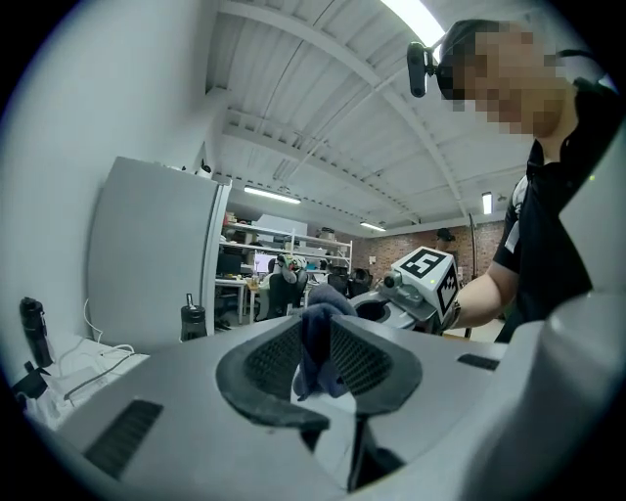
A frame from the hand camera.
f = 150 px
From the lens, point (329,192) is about 3.49 meters away.
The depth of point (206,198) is 0.54 meters.
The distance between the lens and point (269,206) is 3.75 meters.
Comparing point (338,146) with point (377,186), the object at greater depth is point (377,186).
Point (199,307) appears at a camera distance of 0.36 meters.
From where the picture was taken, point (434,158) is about 1.55 meters away.
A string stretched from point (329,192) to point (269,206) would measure 1.59 meters.
